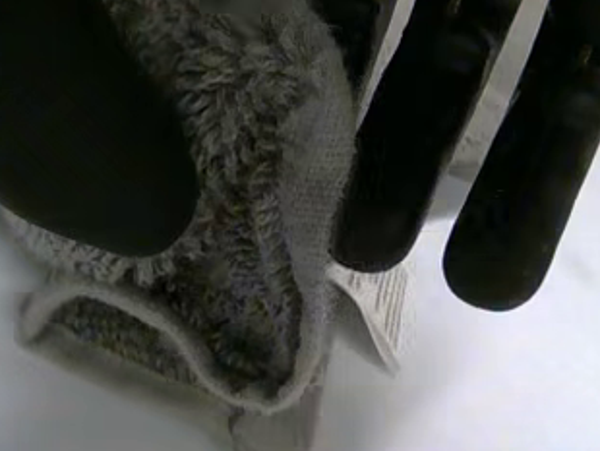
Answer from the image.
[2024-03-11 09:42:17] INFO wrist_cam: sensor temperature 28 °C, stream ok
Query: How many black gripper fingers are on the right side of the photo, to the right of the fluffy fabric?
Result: There are two clear black fingers on the right side.
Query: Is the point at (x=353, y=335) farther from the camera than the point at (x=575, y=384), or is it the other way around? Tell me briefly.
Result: I think the point at (x=575, y=384).
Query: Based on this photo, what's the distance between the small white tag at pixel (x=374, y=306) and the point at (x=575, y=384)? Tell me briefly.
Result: Roughly 7.7 centimeters in a straight line.
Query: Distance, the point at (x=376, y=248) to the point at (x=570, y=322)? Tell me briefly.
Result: It's about 16.4 centimeters.
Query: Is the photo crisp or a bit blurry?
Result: The photo is a bit blurry, with soft detail throughout.
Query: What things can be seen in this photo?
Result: In view are black gripper fingers, a fluffy grey fabric item with a hemmed edge, pale tags with printed lines, and a white surface.
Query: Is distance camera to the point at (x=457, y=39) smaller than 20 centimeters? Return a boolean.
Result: True
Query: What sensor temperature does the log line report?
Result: 28 °C
